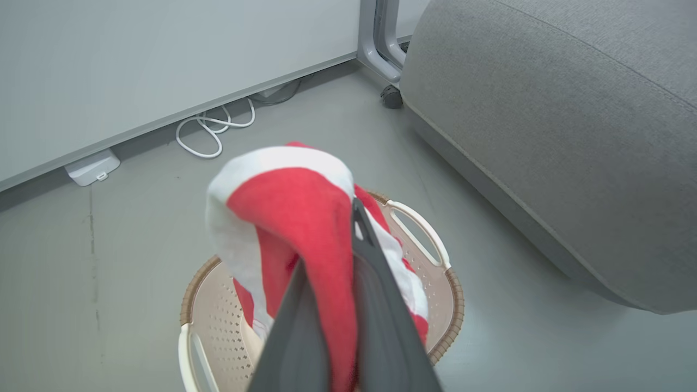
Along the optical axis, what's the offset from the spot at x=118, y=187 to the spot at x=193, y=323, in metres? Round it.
-0.27 m
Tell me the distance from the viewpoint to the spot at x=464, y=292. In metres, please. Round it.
0.45 m
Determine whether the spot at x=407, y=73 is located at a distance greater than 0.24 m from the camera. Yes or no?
yes
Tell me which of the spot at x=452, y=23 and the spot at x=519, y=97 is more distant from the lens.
the spot at x=452, y=23
